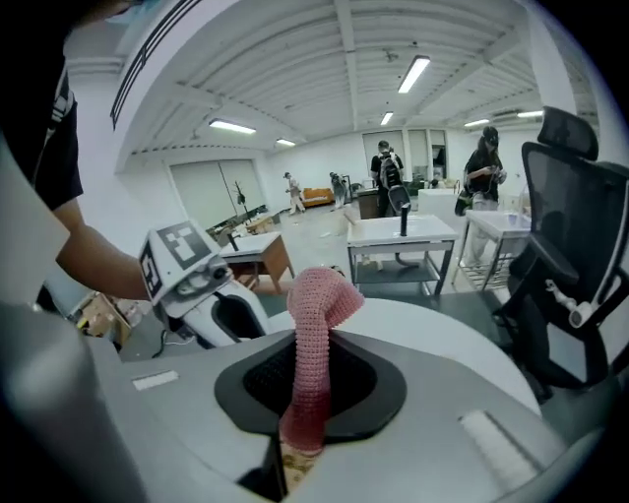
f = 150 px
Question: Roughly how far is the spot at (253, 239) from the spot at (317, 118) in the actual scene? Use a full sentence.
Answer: The spot at (253, 239) and the spot at (317, 118) are 3.87 m apart.

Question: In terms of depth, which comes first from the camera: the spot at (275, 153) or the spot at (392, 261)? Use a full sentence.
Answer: The nearer to the camera, of the spot at (275, 153) and the spot at (392, 261), is the spot at (392, 261).

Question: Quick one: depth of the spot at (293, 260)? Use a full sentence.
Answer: From the lens, the spot at (293, 260) is about 2.57 m away.

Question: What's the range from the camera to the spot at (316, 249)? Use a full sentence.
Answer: The spot at (316, 249) has a depth from the camera of 2.73 m.

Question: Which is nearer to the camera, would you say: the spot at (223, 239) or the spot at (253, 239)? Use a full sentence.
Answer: Between the spot at (223, 239) and the spot at (253, 239), the lens is nearest to the spot at (253, 239).

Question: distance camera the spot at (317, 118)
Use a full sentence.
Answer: Seen from the camera, the spot at (317, 118) lies at a depth of 3.15 m.

